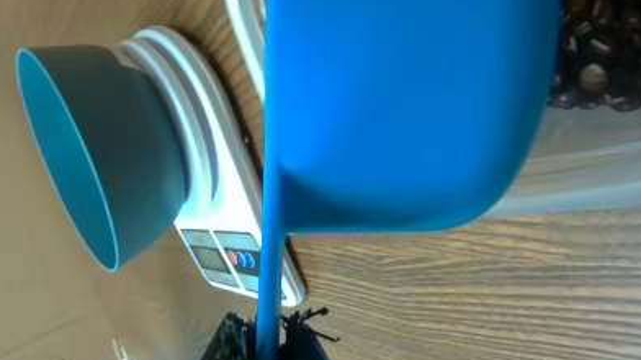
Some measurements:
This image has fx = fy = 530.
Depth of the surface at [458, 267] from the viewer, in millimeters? 254 mm
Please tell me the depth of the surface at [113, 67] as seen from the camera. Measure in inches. 12.7 in
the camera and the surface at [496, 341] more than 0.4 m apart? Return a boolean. false
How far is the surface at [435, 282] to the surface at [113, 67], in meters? 0.229 m
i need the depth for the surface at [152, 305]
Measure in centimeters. 75.1 cm
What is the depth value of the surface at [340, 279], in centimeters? 33.6 cm
